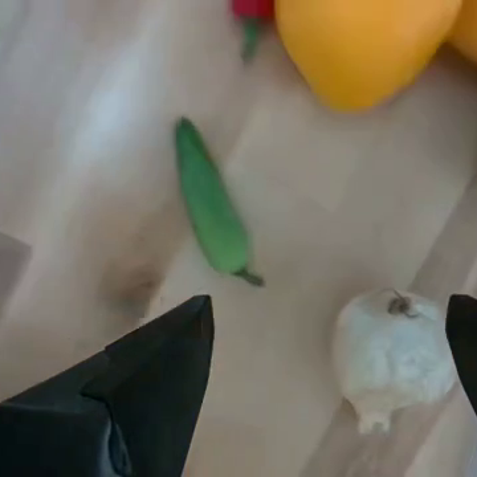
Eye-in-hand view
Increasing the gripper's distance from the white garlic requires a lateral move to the left.
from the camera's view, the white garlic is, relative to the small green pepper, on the right.
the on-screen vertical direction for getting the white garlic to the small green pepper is up
